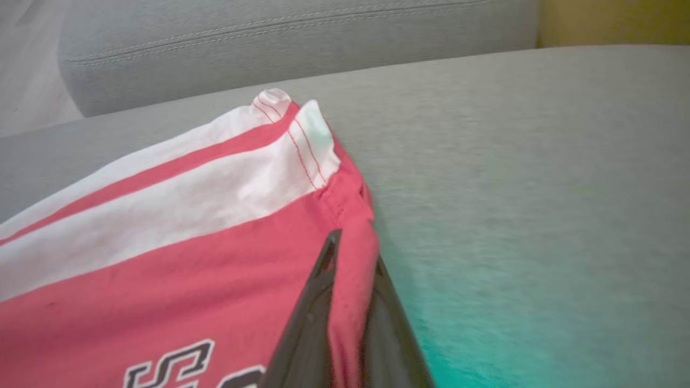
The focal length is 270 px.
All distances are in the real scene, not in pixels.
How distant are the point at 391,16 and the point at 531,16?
5.97 inches

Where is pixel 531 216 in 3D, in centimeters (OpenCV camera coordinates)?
(7.3, 0.0, 10.3)

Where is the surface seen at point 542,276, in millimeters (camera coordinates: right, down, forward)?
(70, 21, 94)

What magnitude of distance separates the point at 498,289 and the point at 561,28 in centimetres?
35.2

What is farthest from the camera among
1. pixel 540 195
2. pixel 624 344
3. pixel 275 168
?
pixel 275 168

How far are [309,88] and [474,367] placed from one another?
0.170 metres

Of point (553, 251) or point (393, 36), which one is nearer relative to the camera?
point (553, 251)

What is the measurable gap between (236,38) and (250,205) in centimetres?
22.3

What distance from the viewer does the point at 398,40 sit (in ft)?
0.856

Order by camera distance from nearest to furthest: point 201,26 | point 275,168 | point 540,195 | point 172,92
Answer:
1. point 540,195
2. point 275,168
3. point 201,26
4. point 172,92

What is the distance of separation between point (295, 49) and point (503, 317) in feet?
0.947

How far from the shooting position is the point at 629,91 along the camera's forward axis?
0.430ft

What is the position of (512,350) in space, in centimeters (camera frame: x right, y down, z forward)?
(5.6, 4.5, 8.7)

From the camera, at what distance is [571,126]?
0.122m

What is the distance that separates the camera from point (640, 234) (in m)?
0.097

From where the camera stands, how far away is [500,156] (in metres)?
0.117

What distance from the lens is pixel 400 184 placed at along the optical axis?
4.60 inches

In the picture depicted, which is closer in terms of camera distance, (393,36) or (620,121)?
(620,121)

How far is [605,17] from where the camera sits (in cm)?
25.1

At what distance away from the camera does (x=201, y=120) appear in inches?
7.14

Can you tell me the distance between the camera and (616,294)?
89 millimetres

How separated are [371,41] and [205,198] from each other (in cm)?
22.9

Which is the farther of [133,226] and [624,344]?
[133,226]
